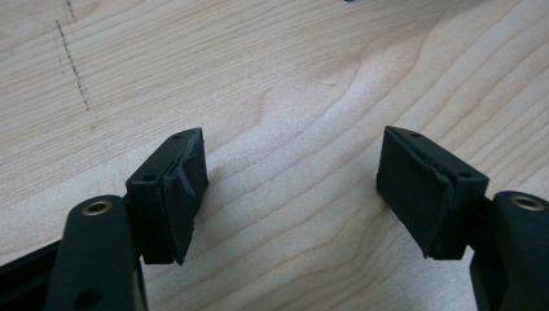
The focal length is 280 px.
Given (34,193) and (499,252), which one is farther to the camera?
(34,193)

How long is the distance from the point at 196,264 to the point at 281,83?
0.082 metres

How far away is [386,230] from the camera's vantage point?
0.099 metres

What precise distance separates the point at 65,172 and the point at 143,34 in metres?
0.077

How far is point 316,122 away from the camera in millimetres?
118

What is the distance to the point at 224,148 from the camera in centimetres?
11.3

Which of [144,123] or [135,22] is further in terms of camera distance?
[135,22]

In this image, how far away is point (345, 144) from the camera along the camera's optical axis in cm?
11.4

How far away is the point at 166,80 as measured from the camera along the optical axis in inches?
5.04

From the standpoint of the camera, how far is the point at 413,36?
0.141 meters

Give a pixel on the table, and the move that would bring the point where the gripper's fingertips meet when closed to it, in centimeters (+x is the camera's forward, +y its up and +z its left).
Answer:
[291,78], offset (2.1, 3.1, -0.3)

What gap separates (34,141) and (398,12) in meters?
0.182

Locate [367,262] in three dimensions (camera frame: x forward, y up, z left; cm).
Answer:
(9.5, -3.6, -3.1)

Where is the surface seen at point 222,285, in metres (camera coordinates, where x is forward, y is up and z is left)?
(0.091, -0.042, 0.017)

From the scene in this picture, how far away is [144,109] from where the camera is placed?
121 millimetres

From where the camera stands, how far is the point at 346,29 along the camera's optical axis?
143mm

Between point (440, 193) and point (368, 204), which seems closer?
point (440, 193)

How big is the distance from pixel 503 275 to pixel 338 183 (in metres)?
0.055
